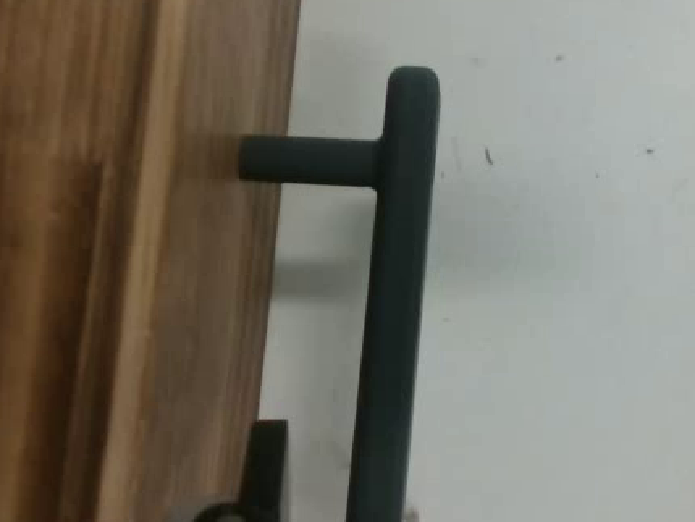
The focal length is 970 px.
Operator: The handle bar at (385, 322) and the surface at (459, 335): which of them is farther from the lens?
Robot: It's the surface at (459, 335).
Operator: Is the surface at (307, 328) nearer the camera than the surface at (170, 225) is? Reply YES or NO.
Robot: NO
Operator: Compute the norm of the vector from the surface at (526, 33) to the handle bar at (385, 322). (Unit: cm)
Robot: Around 13.7 cm.
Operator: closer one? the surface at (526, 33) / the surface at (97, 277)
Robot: The surface at (97, 277) is closer.
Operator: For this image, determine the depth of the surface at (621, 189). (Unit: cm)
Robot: It's 33.1 cm away.
